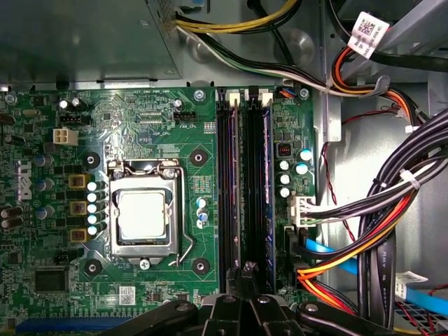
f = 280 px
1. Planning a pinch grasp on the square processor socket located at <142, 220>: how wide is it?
30 mm
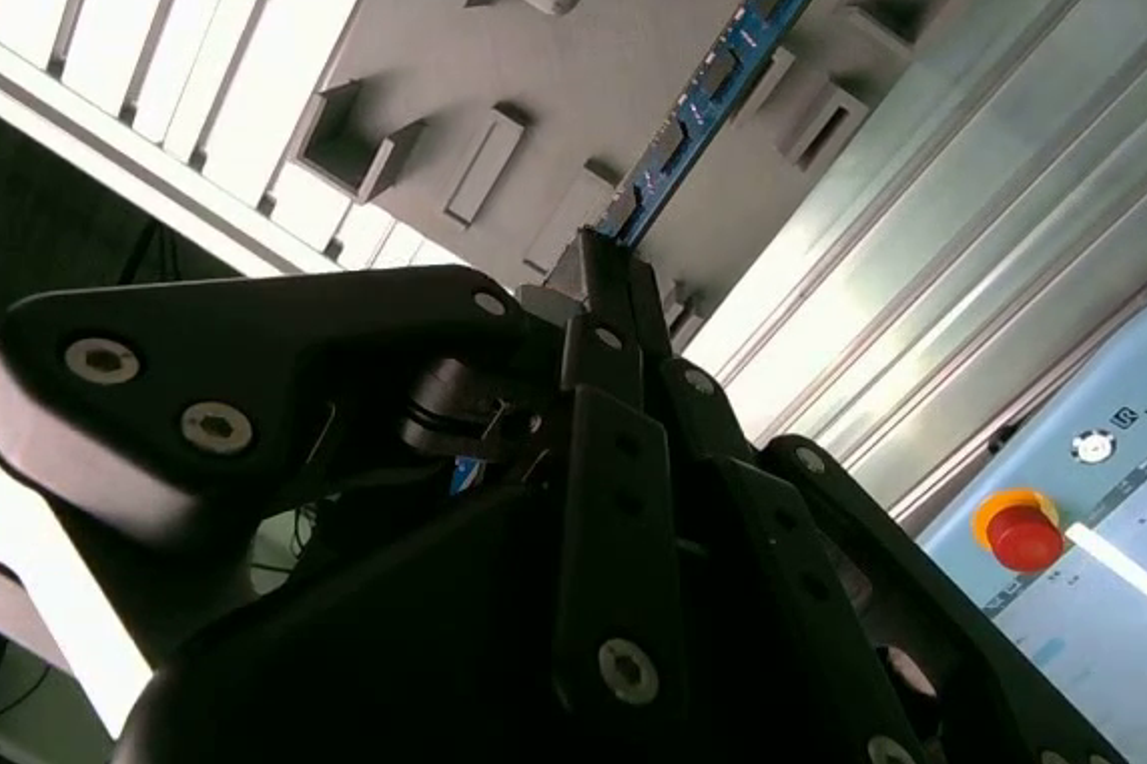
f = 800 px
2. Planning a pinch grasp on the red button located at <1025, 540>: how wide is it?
27 mm
